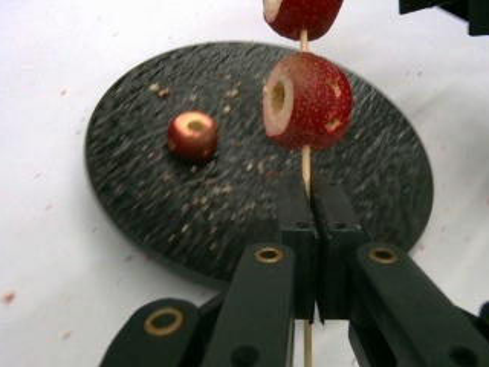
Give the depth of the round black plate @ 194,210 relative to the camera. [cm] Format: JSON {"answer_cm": 17.3}
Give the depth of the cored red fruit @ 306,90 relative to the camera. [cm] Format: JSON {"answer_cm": 8.1}
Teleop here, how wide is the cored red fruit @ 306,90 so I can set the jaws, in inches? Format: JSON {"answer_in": 1.0}
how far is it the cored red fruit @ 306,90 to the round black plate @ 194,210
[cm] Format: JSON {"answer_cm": 11.1}
